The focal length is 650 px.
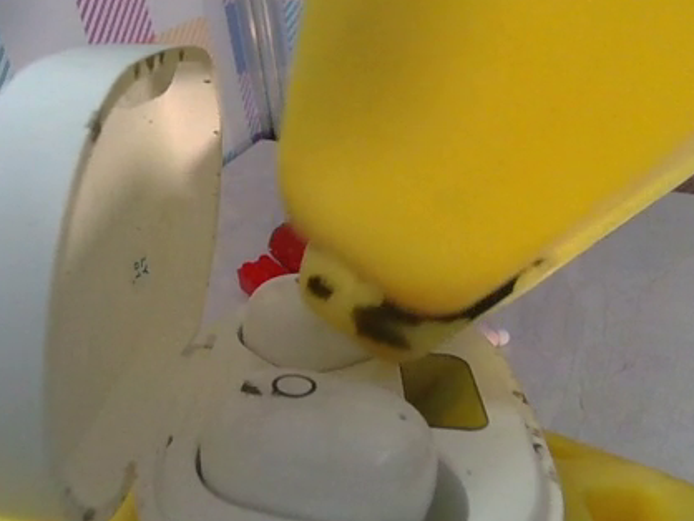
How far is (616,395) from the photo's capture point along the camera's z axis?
0.42 m

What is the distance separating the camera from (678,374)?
1.426 feet

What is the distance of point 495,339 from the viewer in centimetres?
46.9

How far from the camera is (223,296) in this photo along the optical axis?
1.844 ft

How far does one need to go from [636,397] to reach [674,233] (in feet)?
0.70

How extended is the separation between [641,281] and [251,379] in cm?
51.1

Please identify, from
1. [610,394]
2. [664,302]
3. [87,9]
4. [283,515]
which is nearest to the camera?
[283,515]

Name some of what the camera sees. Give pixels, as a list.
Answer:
- lid [72, 296]

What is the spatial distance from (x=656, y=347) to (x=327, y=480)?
0.46m

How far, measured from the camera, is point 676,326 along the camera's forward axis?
1.552 feet

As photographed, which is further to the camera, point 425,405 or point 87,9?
point 87,9

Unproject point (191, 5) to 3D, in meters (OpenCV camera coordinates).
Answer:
(-0.178, -0.292, 0.728)

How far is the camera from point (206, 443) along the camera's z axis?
62mm

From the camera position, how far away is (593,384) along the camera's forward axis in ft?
1.43

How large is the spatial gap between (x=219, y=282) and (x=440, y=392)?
517 millimetres

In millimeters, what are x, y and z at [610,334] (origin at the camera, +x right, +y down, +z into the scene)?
(189, 53, 473)

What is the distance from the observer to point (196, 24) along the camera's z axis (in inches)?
29.20

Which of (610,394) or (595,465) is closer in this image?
(595,465)
